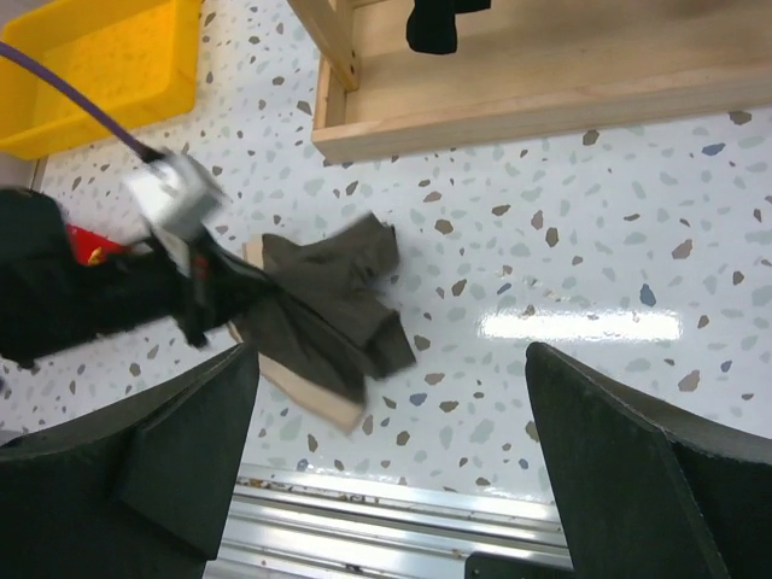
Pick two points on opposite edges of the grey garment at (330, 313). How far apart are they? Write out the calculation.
True size ≈ 15.7 cm
Endpoints: (236, 328), (384, 305)
Size in the image = sqrt((384 - 236)^2 + (328 - 305)^2) = 150 px
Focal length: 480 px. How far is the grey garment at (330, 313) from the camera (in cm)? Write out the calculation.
Depth = focal length * true size / size in the image = 480 * 15.7 / 150 = 50.2 cm
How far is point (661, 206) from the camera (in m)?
0.45
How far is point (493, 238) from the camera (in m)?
0.49
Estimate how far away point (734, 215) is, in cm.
42.6
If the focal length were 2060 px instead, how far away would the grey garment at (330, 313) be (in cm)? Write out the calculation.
Depth = focal length * true size / size in the image = 2060 * 15.7 / 150 = 215.6 cm
